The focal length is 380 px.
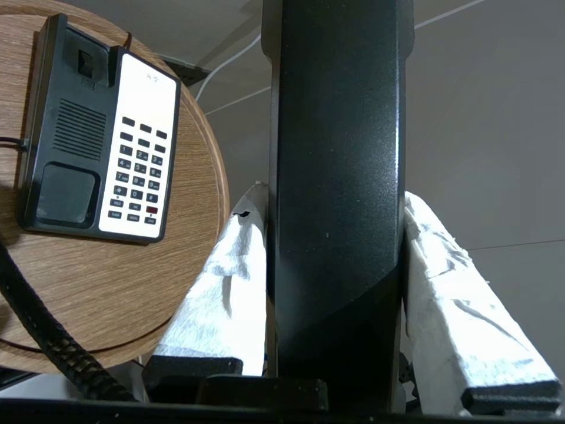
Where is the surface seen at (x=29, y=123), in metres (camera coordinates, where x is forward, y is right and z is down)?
(0.391, -0.254, -0.089)

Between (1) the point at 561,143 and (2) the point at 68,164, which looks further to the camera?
(1) the point at 561,143

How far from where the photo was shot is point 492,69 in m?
0.76

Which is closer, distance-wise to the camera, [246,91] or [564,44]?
[564,44]

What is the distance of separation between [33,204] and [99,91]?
140 mm

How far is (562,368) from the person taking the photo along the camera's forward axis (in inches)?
27.44

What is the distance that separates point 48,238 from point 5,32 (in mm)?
213

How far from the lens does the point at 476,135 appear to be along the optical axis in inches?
30.81

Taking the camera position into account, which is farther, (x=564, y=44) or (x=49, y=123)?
(x=564, y=44)

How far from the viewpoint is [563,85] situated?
2.265ft

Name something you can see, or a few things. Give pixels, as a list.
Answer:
- phone handset (338,176)

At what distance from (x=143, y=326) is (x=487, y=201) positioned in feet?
2.25

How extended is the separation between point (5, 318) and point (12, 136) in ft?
0.58

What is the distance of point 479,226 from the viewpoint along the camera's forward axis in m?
0.78

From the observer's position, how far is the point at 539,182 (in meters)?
0.71

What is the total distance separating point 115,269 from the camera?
18.07 inches

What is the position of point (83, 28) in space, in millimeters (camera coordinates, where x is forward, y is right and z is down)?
(459, -235, -217)

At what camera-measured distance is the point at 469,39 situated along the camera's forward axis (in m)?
0.79
